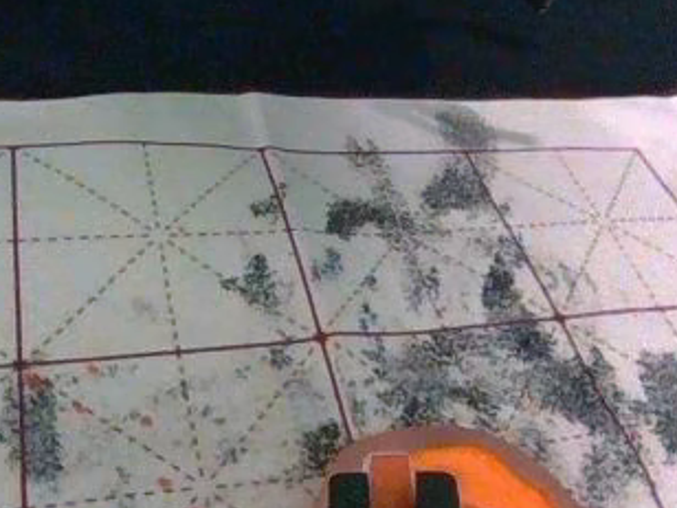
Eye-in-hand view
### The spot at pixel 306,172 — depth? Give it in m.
0.363 meters

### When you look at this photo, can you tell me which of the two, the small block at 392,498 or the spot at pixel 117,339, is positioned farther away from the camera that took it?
the spot at pixel 117,339

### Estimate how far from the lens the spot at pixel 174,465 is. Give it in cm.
25.8 centimeters

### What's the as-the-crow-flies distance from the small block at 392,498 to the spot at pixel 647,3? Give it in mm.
488 millimeters

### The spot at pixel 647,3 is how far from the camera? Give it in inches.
21.8 inches

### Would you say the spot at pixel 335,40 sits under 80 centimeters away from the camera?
yep

